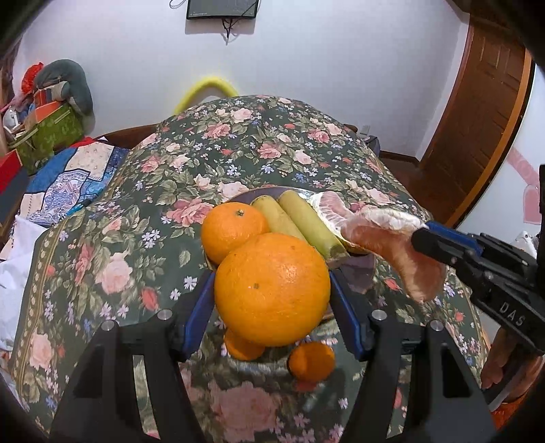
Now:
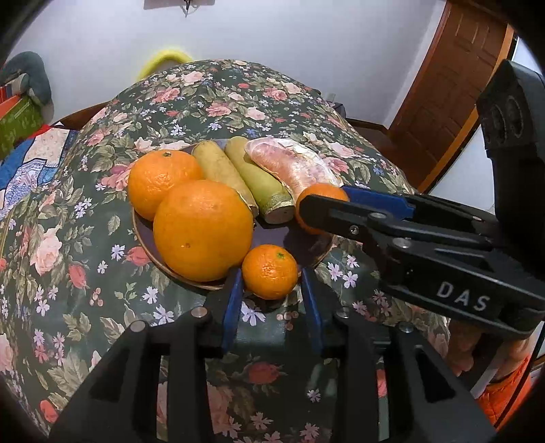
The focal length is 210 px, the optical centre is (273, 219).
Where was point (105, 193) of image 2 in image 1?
[172, 227]
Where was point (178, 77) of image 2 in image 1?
[227, 113]
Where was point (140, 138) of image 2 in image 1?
[198, 175]
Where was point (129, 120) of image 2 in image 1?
[183, 152]
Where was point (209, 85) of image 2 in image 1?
[259, 125]
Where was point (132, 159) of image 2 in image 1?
[193, 196]
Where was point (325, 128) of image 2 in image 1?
[364, 174]
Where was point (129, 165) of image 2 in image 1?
[191, 202]
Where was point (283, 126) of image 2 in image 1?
[327, 172]
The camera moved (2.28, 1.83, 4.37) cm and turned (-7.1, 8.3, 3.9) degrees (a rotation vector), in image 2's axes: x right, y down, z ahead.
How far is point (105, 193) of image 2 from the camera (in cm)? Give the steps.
In image 1: (172, 227)
Lens distortion: too large to triangulate
Depth ≈ 16.4 cm
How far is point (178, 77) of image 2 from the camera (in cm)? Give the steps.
In image 1: (227, 113)
Lens distortion: too large to triangulate
Depth ≈ 37.1 cm
